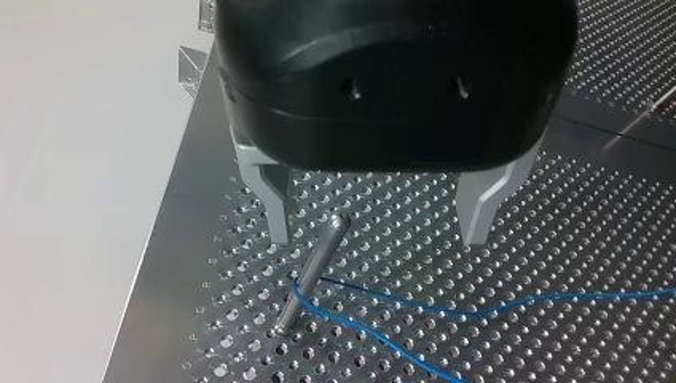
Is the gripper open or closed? The gripper is open.
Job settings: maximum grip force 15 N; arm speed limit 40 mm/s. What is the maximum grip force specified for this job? 15 N
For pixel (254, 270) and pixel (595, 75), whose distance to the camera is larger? pixel (595, 75)
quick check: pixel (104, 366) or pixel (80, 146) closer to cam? pixel (104, 366)
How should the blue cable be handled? Gently, without pulling or kinking it.
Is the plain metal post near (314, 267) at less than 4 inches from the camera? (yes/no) No.
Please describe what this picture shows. A black robotic gripper with two grey fingers is positioned above a perforated metal surface on which a metal rod and blue cabling can be seen.
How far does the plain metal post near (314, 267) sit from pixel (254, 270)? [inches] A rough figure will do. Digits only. 5
